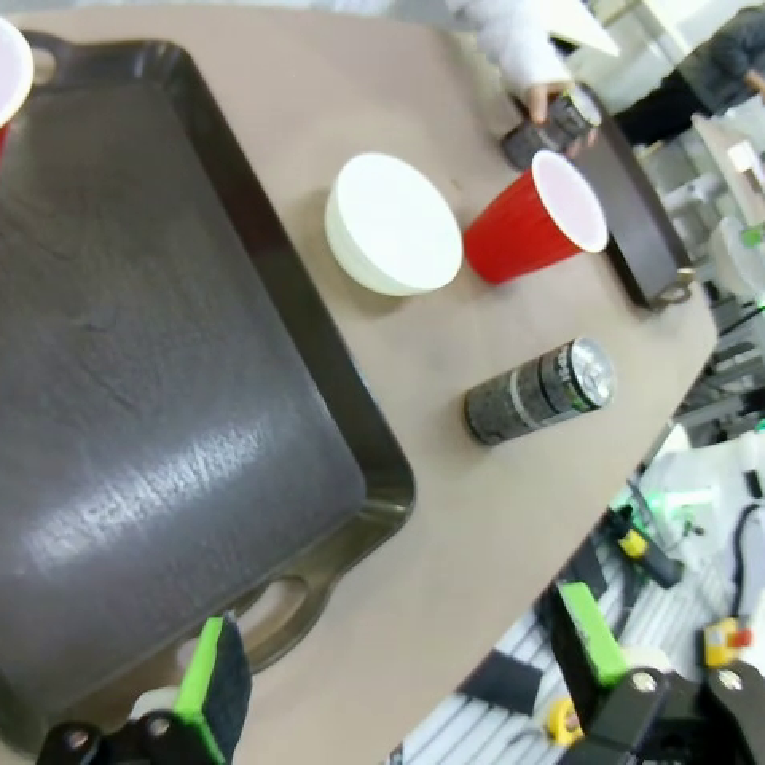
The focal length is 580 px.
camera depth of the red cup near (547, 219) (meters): 0.432
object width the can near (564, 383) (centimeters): 5.0
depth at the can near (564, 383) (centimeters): 37.0
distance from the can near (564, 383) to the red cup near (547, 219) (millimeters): 146
